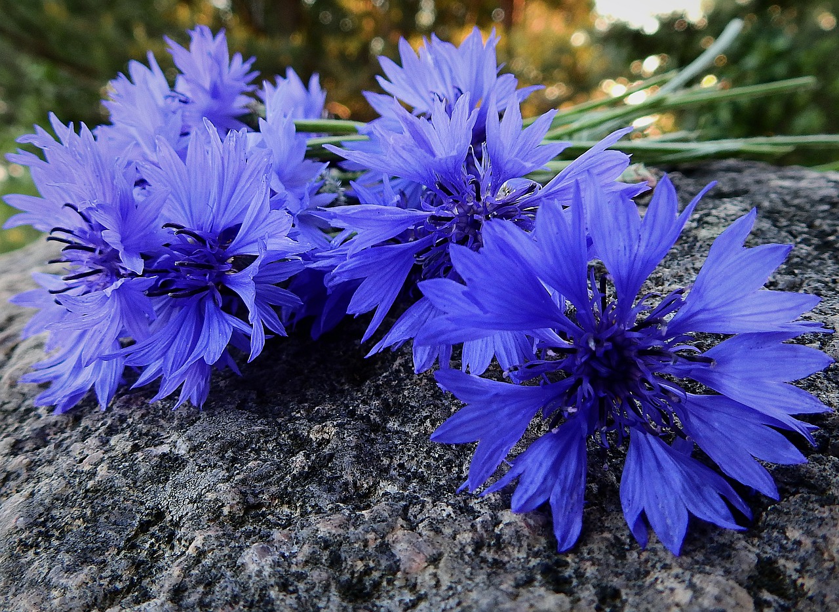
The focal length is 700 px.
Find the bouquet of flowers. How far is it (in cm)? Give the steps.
Location: (424, 267)
Opposite edges: (12, 156), (823, 408)
Size in pixels = √((823 − 12)² + (408 − 156)²) = 849 px
True size ≈ 10.7 cm
Depth = focal length × true size ÷ size in pixels = 700 × 10.7 ÷ 849 = 8.8 cm
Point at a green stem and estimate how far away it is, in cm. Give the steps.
Location: (682, 104)
Opposite edges: (545, 134), (815, 79)
Size in pixels = √((815 − 545)² + (134 − 79)²) = 276 px
True size ≈ 5.6 cm
Depth = focal length × true size ÷ size in pixels = 700 × 5.6 ÷ 276 = 14.2 cm
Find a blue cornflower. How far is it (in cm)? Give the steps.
Location: (628, 363)
Opposite edges: (420, 285), (809, 426)
Size in pixels = √((809 − 420)² + (426 − 285)²) = 414 px
True size ≈ 4.6 cm
Depth = focal length × true size ÷ size in pixels = 700 × 4.6 ÷ 414 = 7.8 cm
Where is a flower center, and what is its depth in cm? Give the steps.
Location: (470, 215)
Opposite edges: (417, 255), (527, 179)
Size in pixels = √((527 − 417)² + (255 − 179)²) = 134 px
True size ≈ 1.7 cm
Depth = focal length × true size ÷ size in pixels = 700 × 1.7 ÷ 134 = 8.9 cm
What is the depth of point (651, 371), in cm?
7.9
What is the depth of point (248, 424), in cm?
10.1
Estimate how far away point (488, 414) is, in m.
0.078
